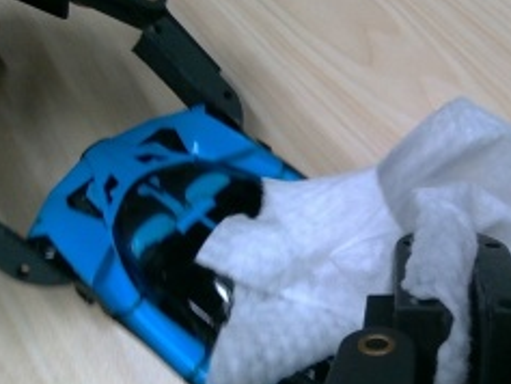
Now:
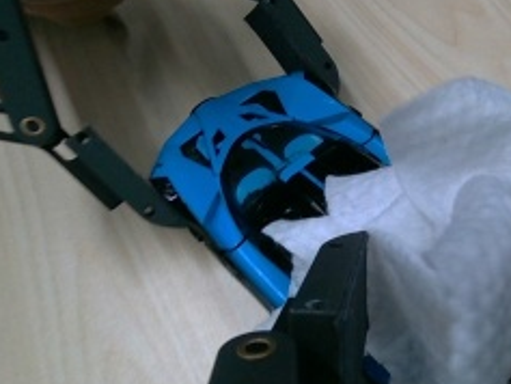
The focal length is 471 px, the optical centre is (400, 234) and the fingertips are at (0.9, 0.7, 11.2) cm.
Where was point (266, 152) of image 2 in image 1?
[165, 197]
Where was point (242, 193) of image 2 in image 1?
[139, 245]
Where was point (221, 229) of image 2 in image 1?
[114, 289]
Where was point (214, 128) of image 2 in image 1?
[106, 173]
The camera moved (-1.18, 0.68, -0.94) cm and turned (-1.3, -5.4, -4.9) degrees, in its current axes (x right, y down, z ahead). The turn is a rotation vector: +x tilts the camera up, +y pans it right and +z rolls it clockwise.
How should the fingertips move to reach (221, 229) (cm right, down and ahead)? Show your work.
Same point in image 1: (114, 289)
Lens distortion: small
With the camera's turn undone = (114, 289) rotated by (1.3, 5.4, 4.9) degrees = (169, 254)
Disparity in x = 169 - 221 = -52 px
Pixels from centre = 169 - 400 = -231 px
Depth = (focal length × move right - pixels from centre × move ahead) / disparity = (471 × (-1.18) - (-231) × (-0.94)) / (-52) = (-555.78 - 217.14) / (-52) = -772.92 / (-52) = 14.9 cm
Right of the camera = (x - centre x) × depth / focal length = (221 - 400) × 14.9 / 471 = -5.7 cm
Down from the camera = (y - centre y) × depth / focal length = (229 - 234) × 14.9 / 471 = -0.2 cm
From the fingertips = (right, down, depth) - fingertips = (-5.7, -0.2, 14.9) - (0.9, 0.7, 11.2) = (-6.6, -0.9, 3.7) cm
Would closing now pinch that exact spot? no
